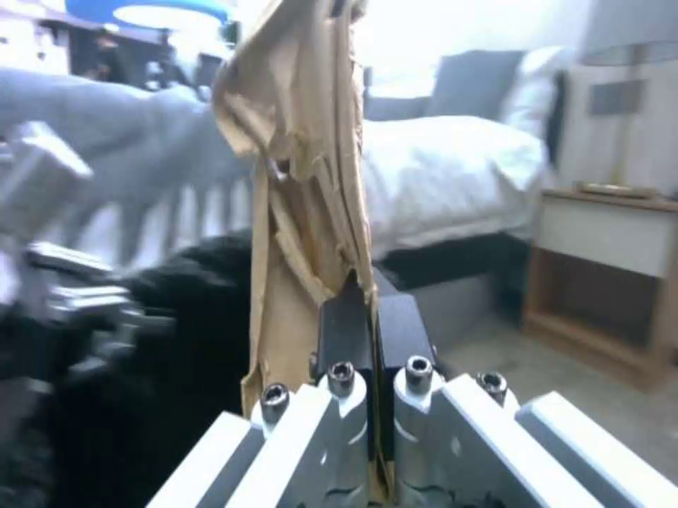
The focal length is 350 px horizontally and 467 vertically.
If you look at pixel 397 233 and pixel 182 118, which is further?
pixel 397 233

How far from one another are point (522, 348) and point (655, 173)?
69.2 cm

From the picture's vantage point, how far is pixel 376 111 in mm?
1934

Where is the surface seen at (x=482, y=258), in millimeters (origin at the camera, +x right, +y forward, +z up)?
(527, 1279, -20)

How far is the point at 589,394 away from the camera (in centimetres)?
103.8

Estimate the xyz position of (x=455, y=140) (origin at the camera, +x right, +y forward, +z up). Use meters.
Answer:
(0.371, 1.102, 0.266)

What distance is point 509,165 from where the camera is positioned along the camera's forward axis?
1.11 metres

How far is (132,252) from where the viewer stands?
1.869 feet

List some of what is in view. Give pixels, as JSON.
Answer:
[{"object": "paper wad", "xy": [304, 176]}]

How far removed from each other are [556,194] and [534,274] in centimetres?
25.2

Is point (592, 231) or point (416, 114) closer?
point (592, 231)

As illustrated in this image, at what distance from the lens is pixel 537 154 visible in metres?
1.08

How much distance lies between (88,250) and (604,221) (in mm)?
1382

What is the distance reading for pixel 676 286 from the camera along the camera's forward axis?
1070 millimetres

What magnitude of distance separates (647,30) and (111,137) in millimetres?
1400

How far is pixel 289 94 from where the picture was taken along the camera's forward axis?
0.13 m

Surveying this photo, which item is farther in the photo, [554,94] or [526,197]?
[554,94]

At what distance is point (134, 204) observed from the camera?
57.2cm
